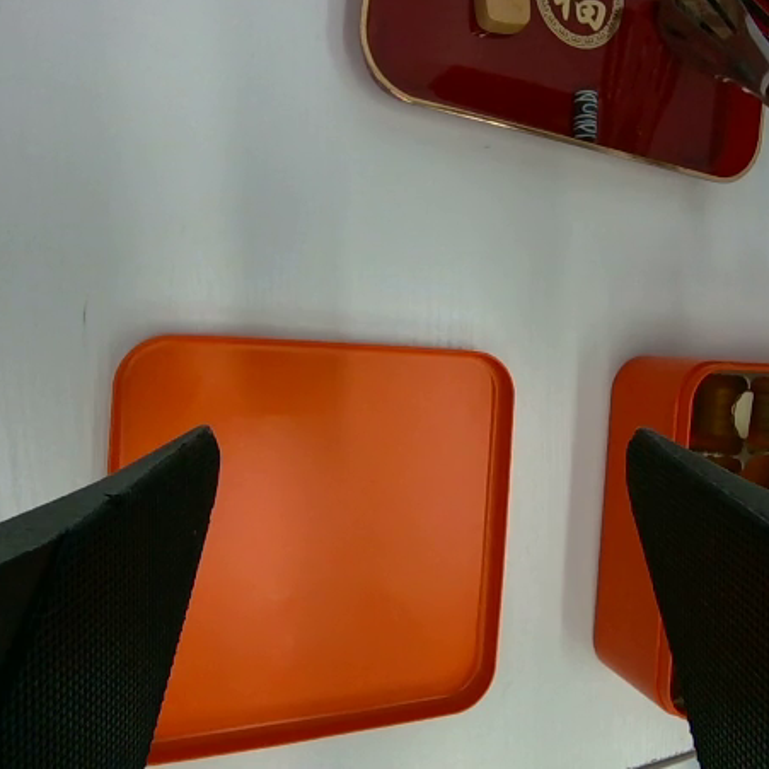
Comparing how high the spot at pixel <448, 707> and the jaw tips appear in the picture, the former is lower.
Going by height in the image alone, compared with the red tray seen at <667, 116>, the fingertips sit lower.
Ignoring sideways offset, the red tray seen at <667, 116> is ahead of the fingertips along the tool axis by 26.7 cm.
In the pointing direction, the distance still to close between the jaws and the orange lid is 3.5 cm.
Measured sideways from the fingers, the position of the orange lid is 4.0 cm to the left.
